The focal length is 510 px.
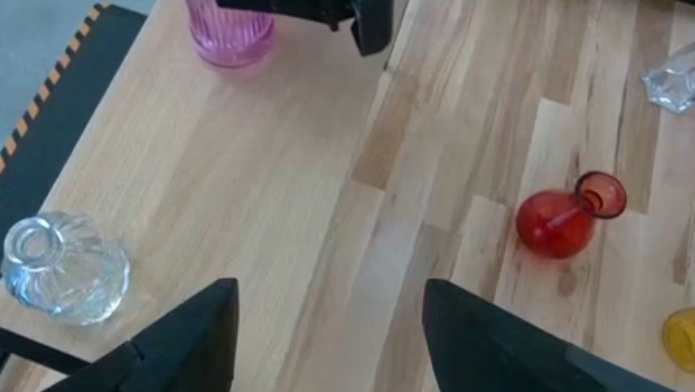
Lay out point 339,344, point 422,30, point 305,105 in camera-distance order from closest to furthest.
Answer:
1. point 305,105
2. point 339,344
3. point 422,30

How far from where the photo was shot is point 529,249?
52.6cm

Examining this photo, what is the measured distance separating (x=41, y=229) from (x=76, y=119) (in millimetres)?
1311

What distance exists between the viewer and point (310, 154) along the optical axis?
37.4 cm

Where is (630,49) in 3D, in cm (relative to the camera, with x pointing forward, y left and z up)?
(64.6, -33.6, 17.5)

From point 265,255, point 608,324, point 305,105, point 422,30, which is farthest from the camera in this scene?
point 422,30

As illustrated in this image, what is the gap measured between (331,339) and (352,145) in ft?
0.633

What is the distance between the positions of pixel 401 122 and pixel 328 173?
221 millimetres

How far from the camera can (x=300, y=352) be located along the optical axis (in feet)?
1.507

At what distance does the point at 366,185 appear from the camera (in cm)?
53.3

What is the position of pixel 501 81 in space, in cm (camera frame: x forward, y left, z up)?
(60.5, -17.4, 13.1)

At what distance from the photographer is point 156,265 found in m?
0.327

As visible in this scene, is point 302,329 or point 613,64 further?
point 613,64

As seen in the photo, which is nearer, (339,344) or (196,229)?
(196,229)

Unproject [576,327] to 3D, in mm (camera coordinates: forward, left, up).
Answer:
(502, -217, -127)

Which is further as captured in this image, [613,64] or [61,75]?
[61,75]

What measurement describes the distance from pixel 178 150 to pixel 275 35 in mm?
127

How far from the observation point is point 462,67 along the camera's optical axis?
1.990 ft

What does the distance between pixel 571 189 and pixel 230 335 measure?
1.758ft

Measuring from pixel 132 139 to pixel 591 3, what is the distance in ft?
1.927

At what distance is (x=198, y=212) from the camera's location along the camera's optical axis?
0.346m

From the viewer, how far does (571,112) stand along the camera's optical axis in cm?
60.0

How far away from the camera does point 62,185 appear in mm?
338
